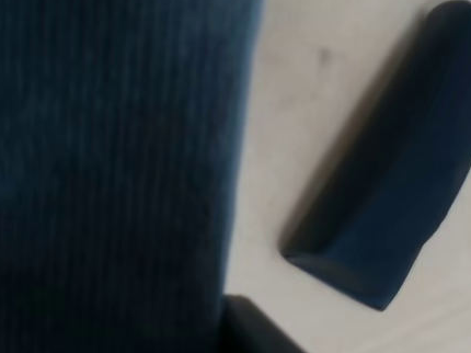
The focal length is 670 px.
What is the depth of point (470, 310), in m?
0.40
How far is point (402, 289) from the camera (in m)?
0.39
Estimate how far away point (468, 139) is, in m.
0.37
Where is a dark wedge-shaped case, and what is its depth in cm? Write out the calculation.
Position in the image: (387, 173)
Edges: (362, 120), (462, 184)
Size in the image = √((462 − 362)² + (184 − 120)²) = 119 px
Physical size ≈ 6.3 cm
Distance from the camera = focal length × physical size ÷ size in the image = 670 × 6.3 ÷ 119 = 35.5 cm
